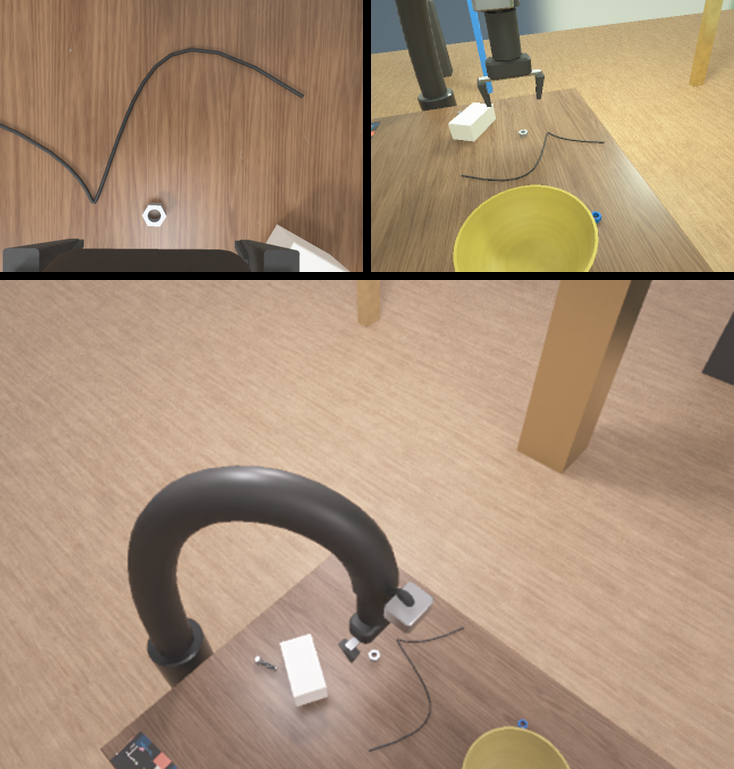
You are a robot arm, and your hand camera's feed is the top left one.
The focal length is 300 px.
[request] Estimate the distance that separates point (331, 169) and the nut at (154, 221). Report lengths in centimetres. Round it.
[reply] about 15 cm
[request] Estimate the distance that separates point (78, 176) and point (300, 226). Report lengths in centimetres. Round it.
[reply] about 18 cm
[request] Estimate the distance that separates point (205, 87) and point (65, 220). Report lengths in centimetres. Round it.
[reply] about 15 cm
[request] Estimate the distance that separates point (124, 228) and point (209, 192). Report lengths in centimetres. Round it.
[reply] about 7 cm
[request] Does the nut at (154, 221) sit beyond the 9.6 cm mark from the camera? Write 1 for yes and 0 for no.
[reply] 1
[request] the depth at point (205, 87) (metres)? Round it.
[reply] about 0.24 m
